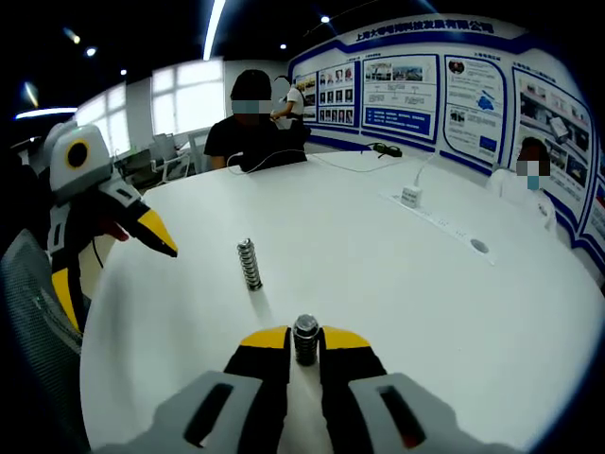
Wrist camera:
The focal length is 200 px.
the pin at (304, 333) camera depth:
11 centimeters.
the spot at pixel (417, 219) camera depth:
32 centimeters.
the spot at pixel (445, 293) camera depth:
18 centimeters.
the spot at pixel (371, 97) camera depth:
208 centimeters.
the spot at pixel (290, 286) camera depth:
20 centimeters.
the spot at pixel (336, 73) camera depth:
243 centimeters.
